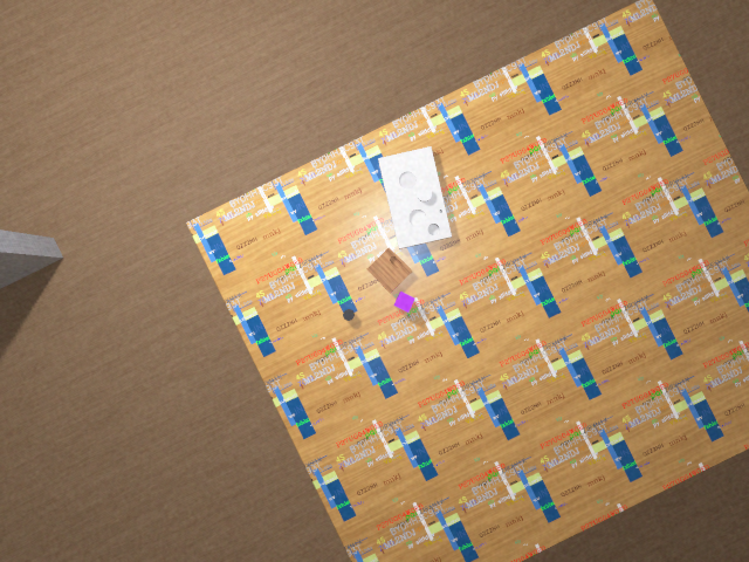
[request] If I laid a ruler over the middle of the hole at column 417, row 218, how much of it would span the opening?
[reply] about 38mm
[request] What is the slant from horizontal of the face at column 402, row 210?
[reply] about 1°
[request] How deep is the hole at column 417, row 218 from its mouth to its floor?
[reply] about 7mm
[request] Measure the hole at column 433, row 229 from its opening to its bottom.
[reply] about 13mm
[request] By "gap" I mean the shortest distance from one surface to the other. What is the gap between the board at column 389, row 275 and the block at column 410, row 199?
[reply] about 13mm
